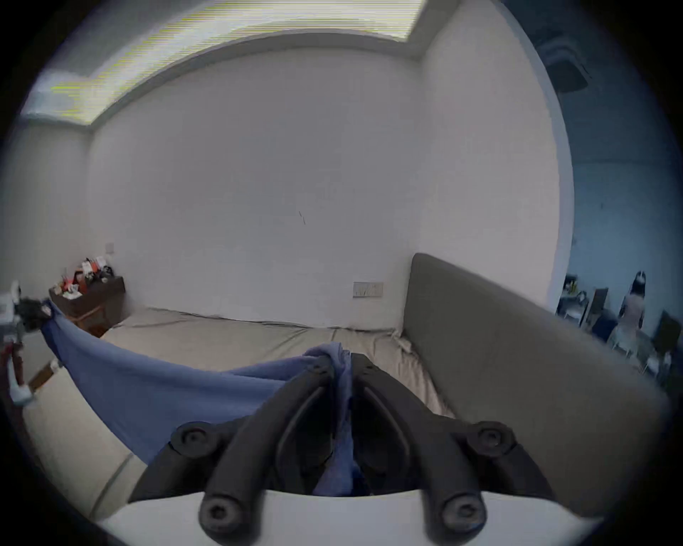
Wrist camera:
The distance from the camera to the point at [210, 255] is 1103 mm.
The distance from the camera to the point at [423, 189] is 1082 mm.
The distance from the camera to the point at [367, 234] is 1137 mm.
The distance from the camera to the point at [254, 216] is 1068 mm.
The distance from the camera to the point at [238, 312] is 1211 mm.
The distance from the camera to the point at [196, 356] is 798 mm.
